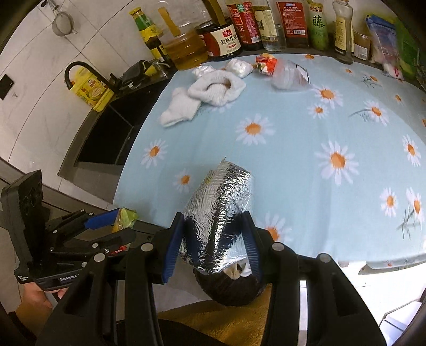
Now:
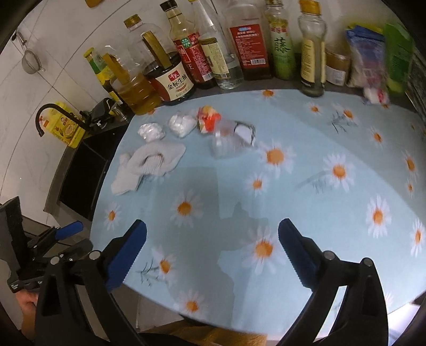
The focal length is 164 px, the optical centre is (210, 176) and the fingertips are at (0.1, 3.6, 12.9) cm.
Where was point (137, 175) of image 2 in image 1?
[197, 101]
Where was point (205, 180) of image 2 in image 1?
[271, 107]
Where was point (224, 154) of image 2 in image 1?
[287, 87]
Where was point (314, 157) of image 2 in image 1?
[356, 99]
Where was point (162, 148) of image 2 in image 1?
[229, 75]
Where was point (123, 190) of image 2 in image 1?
[177, 118]
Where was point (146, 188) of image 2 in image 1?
[203, 118]
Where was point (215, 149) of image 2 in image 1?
[278, 83]
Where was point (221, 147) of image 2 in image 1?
[286, 79]
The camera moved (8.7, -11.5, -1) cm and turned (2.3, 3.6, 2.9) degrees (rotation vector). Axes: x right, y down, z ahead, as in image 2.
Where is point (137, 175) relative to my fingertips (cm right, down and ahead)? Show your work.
In image 1: (197, 101)
Lens distortion: too large to triangulate
Estimated depth ≈ 27.8 cm
Right of the camera ≈ -13.5 cm
Down from the camera ≈ -0.2 cm
Offset = (right, down, depth) - fingertips = (-13.5, -0.2, 27.8) - (0.1, 3.6, 12.9) = (-13.6, -3.8, 14.9) cm
Between the fingers? no
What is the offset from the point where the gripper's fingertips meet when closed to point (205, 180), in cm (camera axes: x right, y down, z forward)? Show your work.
In image 1: (271, 107)
Lens distortion: too large to triangulate
Estimated depth ≈ 25.9 cm
Right of the camera = (x - centre x) * depth / focal length = (205 - 210) * 25.9 / 164 = -0.8 cm
Down from the camera = (y - centre y) * depth / focal length = (180 - 176) * 25.9 / 164 = 0.6 cm
Offset = (right, down, depth) - fingertips = (-0.8, 0.6, 25.9) - (0.1, 3.6, 12.9) = (-0.9, -3.0, 13.0) cm
Between the fingers? no
